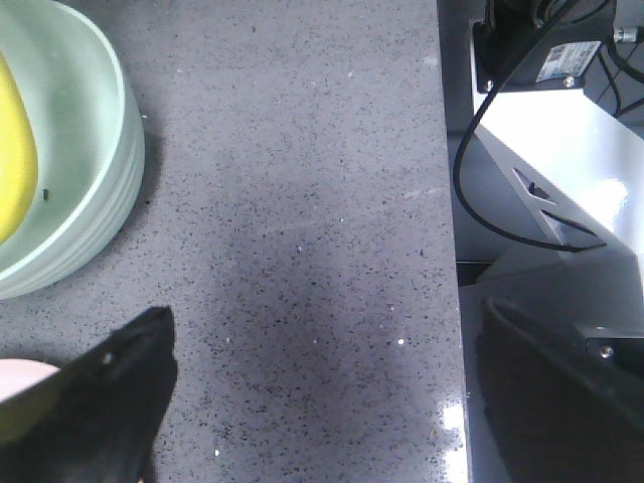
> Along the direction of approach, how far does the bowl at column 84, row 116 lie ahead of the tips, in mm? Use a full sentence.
The axial distance from the jaws to the bowl at column 84, row 116 is 266 millimetres.
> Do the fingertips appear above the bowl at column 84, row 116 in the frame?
No.
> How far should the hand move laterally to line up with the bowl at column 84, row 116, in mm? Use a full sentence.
Taken left-right from the claw, the bowl at column 84, row 116 is located 166 millimetres left.
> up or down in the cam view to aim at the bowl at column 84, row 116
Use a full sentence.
To be aimed dead at the bowl at column 84, row 116, I should move in my camera view up.
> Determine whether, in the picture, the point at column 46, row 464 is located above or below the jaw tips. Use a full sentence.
In the picture, the point at column 46, row 464 is below the jaw tips.
